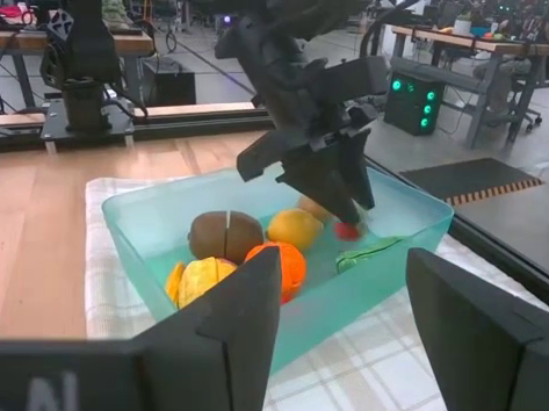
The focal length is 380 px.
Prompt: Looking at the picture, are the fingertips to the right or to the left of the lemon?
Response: right

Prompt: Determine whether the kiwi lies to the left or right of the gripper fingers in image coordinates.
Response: left

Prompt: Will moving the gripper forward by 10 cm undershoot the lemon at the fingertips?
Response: yes

